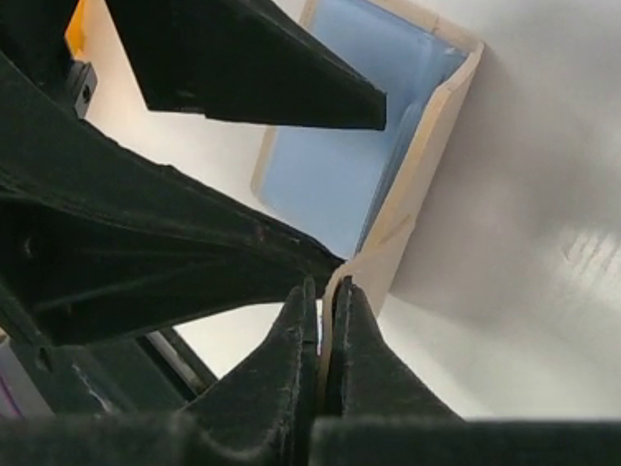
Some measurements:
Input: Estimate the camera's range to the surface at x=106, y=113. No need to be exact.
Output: About 38 cm
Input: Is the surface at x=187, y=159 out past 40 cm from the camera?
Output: No
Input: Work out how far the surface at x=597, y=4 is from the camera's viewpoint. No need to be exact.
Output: About 18 cm
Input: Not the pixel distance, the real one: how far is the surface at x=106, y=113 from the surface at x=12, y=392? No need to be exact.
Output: About 29 cm
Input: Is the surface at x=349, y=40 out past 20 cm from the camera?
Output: Yes
